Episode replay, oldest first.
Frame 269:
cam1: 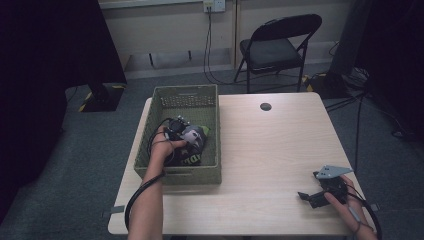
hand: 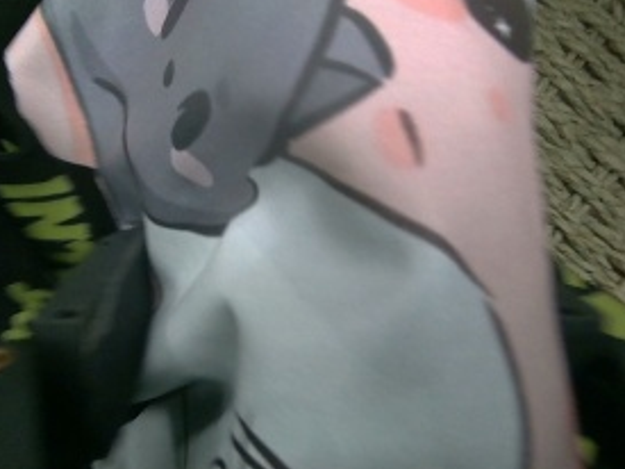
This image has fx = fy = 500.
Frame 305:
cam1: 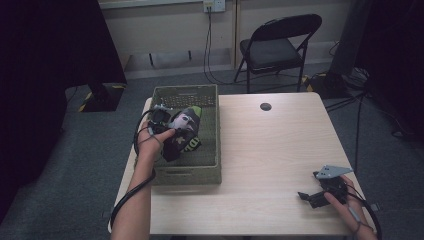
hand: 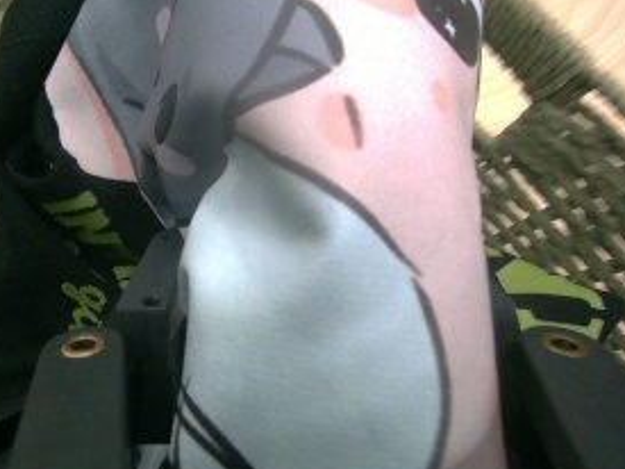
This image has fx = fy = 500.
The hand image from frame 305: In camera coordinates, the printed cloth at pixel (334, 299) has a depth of 59 mm.
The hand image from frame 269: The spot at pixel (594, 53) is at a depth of 149 mm.
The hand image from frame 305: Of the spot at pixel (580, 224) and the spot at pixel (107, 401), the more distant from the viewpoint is the spot at pixel (580, 224).
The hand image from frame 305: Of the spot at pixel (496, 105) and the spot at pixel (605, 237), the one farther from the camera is the spot at pixel (496, 105).
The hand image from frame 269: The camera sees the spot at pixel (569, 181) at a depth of 142 mm.
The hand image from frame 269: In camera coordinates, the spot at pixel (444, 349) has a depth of 55 mm.
